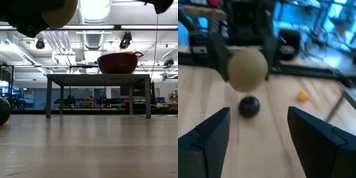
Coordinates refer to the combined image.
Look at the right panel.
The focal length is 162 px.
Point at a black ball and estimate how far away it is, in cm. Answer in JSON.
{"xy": [249, 107], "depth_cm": 40.8}
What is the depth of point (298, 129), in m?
0.089
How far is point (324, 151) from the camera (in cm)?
6.6
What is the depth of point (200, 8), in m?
1.471
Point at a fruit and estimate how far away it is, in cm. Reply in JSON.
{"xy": [247, 69], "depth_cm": 18.8}
